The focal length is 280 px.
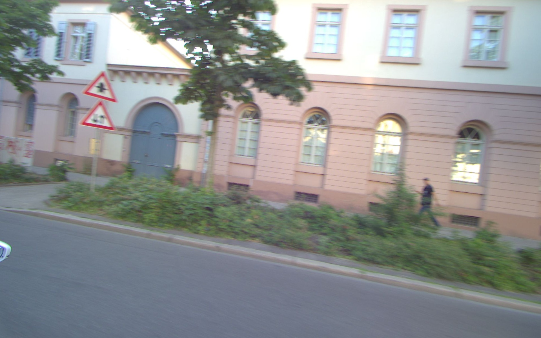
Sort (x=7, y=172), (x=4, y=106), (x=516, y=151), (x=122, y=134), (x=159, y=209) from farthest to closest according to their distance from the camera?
(x=4, y=106) > (x=122, y=134) > (x=516, y=151) > (x=7, y=172) > (x=159, y=209)

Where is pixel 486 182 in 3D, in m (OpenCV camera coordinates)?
(8.38, 0.24, 10.86)

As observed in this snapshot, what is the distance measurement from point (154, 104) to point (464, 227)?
1482 cm

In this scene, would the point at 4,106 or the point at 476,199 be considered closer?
the point at 476,199

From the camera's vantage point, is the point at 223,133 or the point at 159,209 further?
the point at 223,133

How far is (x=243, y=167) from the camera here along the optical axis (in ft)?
42.0

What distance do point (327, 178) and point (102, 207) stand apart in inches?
323

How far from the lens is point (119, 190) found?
7.66 m

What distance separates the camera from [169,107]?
13.8 meters

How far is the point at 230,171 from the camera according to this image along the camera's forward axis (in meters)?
12.9

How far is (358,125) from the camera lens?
38.0 ft

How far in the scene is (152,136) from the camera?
559 inches

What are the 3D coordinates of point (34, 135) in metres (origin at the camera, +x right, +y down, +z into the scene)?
(-12.61, -2.08, 14.77)

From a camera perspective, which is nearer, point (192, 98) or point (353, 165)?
point (192, 98)

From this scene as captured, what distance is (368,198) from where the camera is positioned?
11.4m

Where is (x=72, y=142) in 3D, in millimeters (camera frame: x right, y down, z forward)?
(-10468, -1742, 14604)

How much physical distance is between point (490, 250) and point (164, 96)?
13864 mm

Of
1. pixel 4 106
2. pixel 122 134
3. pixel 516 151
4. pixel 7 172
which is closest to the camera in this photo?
pixel 7 172

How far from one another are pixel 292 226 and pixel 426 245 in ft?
10.0

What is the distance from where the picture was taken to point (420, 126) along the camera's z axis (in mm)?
11123

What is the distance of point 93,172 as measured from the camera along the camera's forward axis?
1397 cm

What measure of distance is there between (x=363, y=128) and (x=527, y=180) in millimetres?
6238

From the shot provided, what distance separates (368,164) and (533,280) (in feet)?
21.4
